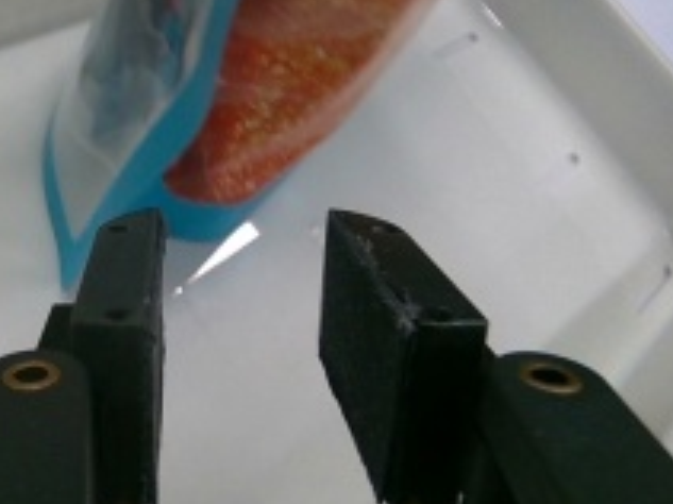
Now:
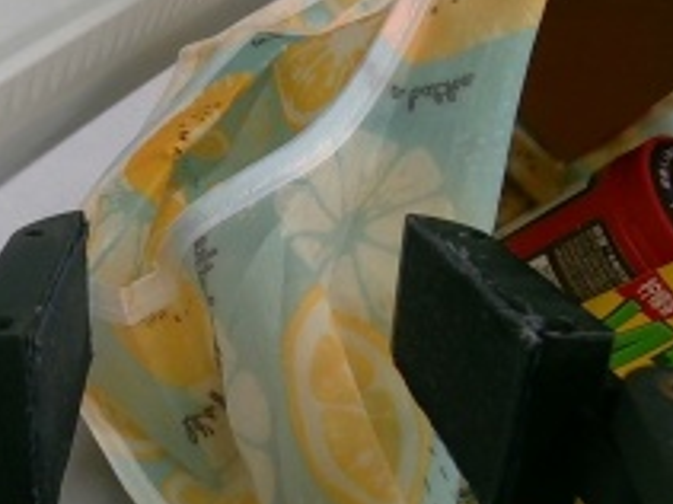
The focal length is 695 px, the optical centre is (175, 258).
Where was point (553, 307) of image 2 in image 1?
on the gripper
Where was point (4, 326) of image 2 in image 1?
on the gripper
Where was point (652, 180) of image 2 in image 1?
out of view
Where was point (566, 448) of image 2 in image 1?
on the gripper
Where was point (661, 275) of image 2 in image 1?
out of view
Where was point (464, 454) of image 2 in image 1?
on the gripper
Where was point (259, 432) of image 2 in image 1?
out of view
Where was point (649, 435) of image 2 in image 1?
on the gripper
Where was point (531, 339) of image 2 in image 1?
on the gripper
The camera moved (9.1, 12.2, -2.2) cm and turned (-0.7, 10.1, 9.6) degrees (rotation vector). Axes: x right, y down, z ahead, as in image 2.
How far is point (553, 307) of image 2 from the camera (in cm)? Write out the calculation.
Match in image 1: it moves with the camera, so can't triangulate
Depth by eye ≈ 7.4 cm
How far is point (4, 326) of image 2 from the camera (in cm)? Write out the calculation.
Match in image 1: it moves with the camera, so can't triangulate
Depth by eye ≈ 7.6 cm
